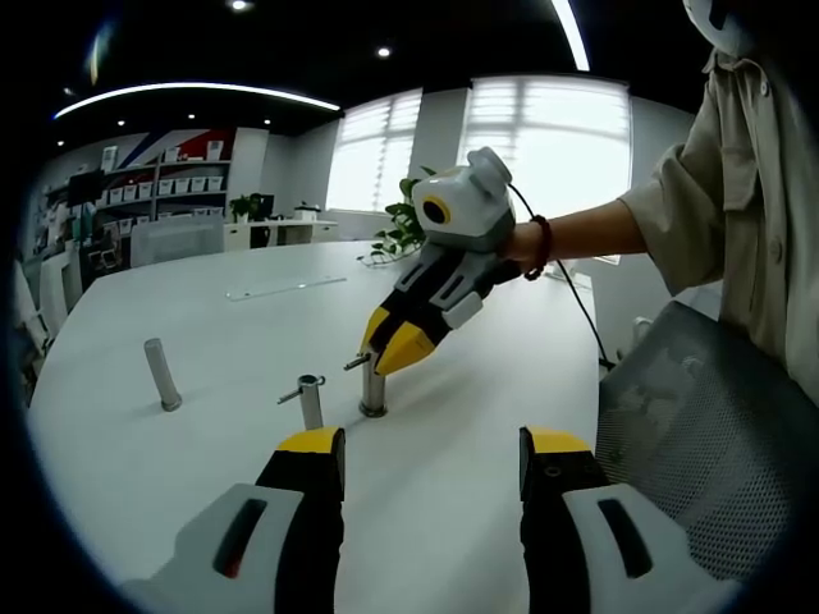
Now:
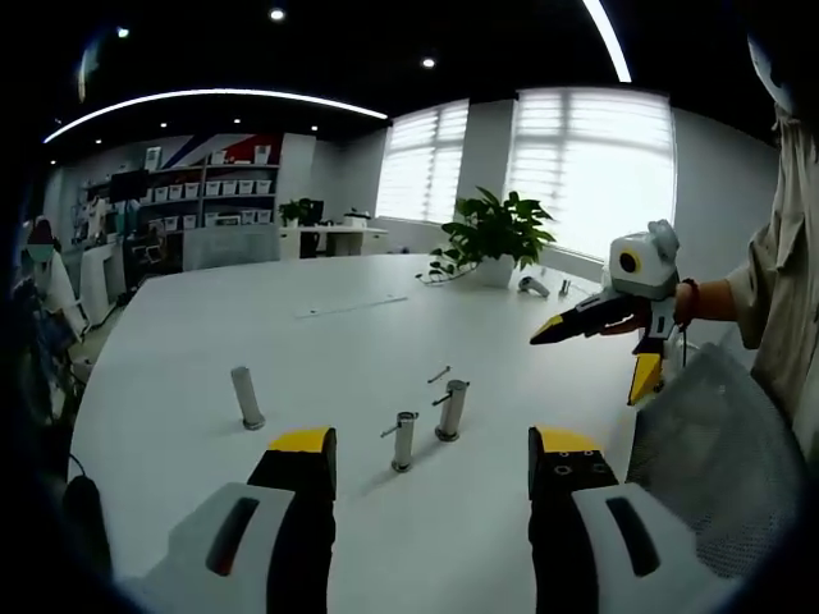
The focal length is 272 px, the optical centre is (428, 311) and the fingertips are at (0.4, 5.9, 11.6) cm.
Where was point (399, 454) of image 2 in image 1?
[310, 422]
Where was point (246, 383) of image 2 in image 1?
[160, 360]
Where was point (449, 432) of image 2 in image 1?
[374, 407]
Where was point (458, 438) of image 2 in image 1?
[387, 413]
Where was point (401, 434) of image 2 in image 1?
[305, 400]
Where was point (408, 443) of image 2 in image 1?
[318, 410]
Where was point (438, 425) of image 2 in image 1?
[361, 398]
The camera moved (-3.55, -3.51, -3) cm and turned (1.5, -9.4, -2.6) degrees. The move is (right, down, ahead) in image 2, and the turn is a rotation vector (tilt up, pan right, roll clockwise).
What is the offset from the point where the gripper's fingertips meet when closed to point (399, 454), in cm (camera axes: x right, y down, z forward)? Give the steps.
Same point in image 1: (310, 422)
Lens distortion: too large to triangulate
Estimated depth ~ 20.7 cm
Right of the camera ~ -2.4 cm
Down from the camera ~ 12.1 cm
Offset = (right, down, depth) - fingertips = (-2.4, 12.1, 20.7) - (0.4, 5.9, 11.6) = (-2.8, 6.2, 9.1) cm
Would the fingertips close on that exact spot? no
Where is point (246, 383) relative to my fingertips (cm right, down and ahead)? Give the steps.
Same point in image 1: (160, 360)
Lens distortion: too large to triangulate
Estimated depth ~ 20.4 cm
Right of the camera ~ -16.9 cm
Down from the camera ~ 6.7 cm
Offset = (right, down, depth) - fingertips = (-16.9, 6.7, 20.4) - (0.4, 5.9, 11.6) = (-17.3, 0.8, 8.8) cm
Would the fingertips close on that exact spot? no
